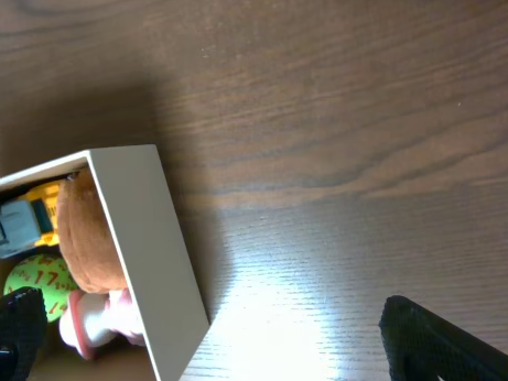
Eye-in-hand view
Which direction, left or right, aligns the end effector with the pink toy at [101, 315]?
left
Is the pink toy at [101, 315] still farther away than 0.3 m along the line the tool tip is pointing? Answer yes or no.
No.
